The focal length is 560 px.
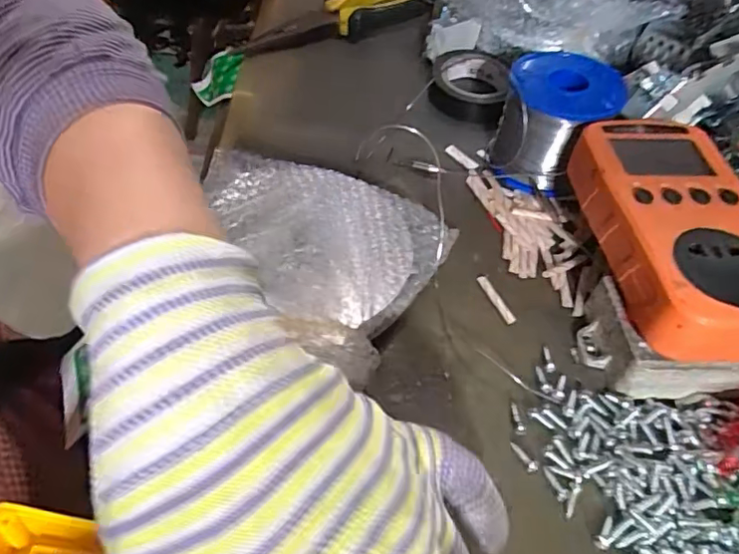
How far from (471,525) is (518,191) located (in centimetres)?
20.7

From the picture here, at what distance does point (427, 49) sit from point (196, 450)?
370mm

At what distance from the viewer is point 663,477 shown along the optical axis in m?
0.26

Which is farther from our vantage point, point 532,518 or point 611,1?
point 611,1

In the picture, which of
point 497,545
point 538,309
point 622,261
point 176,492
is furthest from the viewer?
point 538,309

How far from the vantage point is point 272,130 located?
0.38m

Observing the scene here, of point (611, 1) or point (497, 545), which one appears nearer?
point (497, 545)

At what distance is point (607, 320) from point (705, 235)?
5.8cm

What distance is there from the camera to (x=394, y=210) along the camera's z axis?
316 millimetres

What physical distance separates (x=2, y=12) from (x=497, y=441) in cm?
28.2

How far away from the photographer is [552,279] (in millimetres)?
313

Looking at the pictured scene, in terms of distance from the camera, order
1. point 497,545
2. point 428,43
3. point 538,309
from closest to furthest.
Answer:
point 497,545 → point 538,309 → point 428,43

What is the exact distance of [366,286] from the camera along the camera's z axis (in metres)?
0.28

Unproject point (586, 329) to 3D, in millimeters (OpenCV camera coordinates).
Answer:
(109, 25, 293)

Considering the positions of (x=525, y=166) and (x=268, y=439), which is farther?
(x=525, y=166)

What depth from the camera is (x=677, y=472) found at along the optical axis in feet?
0.84

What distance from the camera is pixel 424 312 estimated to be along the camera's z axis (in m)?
0.30

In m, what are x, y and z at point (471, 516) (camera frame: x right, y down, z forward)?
(0.035, 0.082, 0.208)

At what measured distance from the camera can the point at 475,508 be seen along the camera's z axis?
207mm

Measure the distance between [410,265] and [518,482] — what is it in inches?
4.27

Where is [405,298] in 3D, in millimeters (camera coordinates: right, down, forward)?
(18, 10, 283)

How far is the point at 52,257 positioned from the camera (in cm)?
119.9

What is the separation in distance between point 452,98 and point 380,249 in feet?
0.50
